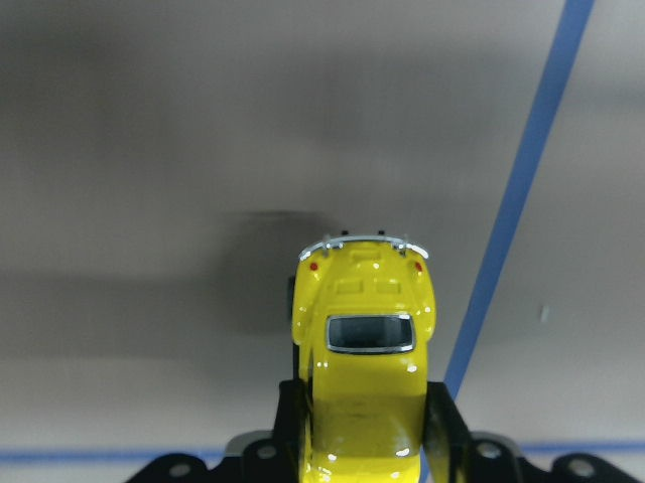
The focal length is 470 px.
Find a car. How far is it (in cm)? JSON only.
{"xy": [364, 316], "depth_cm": 13.9}
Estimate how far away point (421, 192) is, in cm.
18.1
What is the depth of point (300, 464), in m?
0.115
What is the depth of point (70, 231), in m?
0.172
